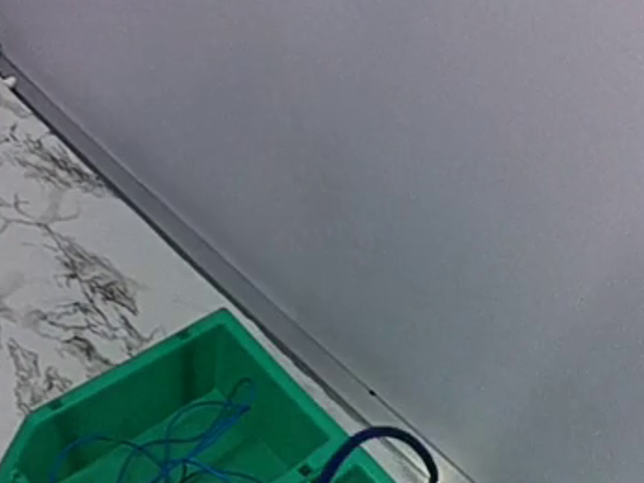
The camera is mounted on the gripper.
what depth is the spot at (175, 47) at
Answer in cm.
Answer: The camera is 47.1 cm from the spot at (175, 47).
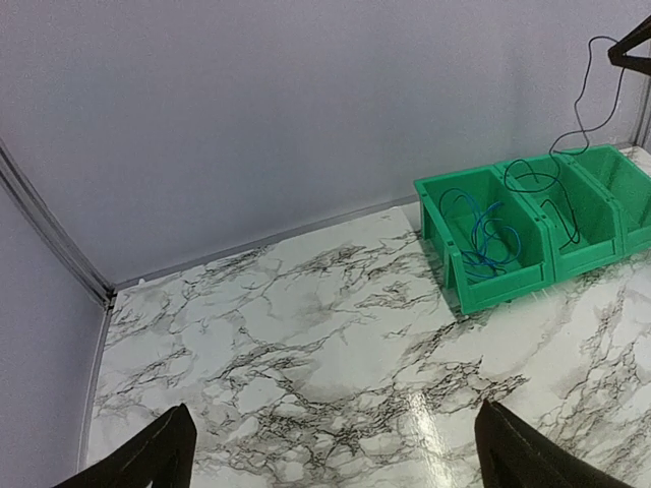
what depth is the spot at (590, 53) at
Answer in cm.
Answer: The camera is 41.2 cm from the spot at (590, 53).
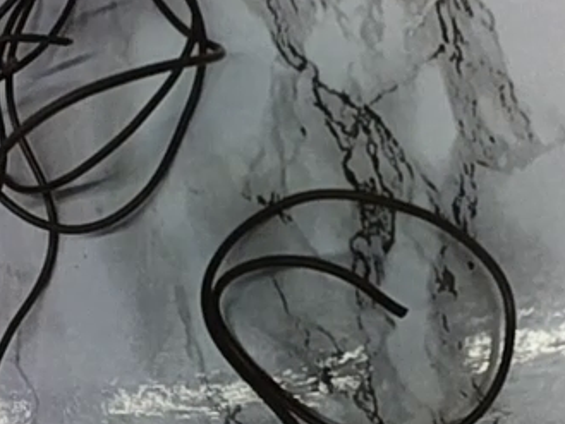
what depth is the spot at (433, 115) at
Answer in cm.
Answer: The camera is 11.2 cm from the spot at (433, 115).
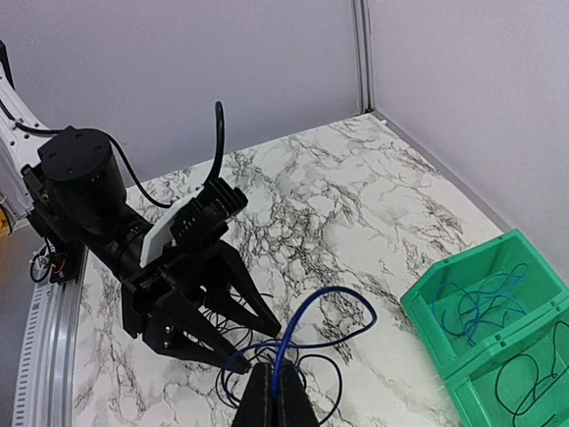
what depth is the spot at (81, 141) at
Answer in cm.
Answer: The camera is 22.2 cm from the spot at (81, 141).
